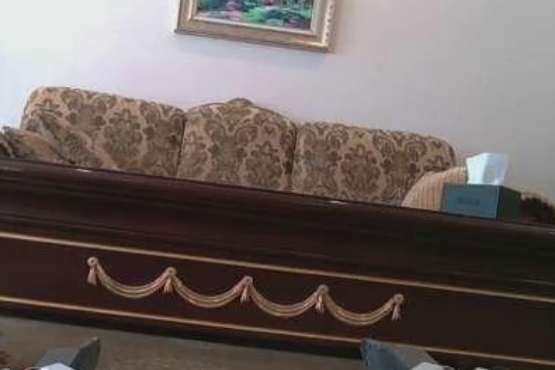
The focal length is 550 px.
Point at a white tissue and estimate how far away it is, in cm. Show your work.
Pixel: (488, 169)
Edge pixels: (468, 169), (507, 169)
Size in pixels = 507 - 468 = 39 px
Physical size ≈ 7.9 cm
Depth = focal length × physical size / size in pixels = 550 × 7.9 / 39 = 111.4 cm
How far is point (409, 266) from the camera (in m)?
0.78
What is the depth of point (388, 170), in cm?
251.7
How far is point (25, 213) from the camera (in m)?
0.77
